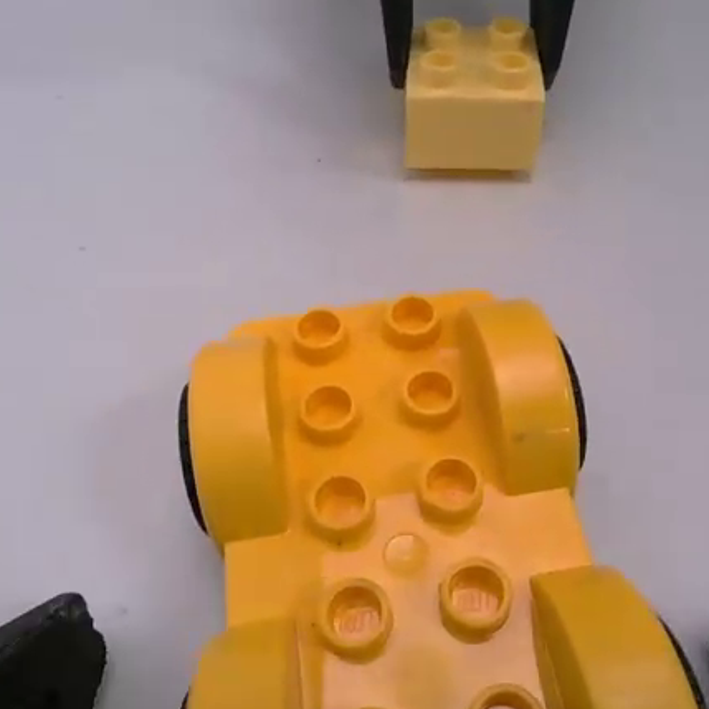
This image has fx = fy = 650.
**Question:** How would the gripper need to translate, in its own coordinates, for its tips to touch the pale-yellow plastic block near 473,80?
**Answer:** Right by 1.7cm, then up by 7.4cm, then forward by 10.1cm

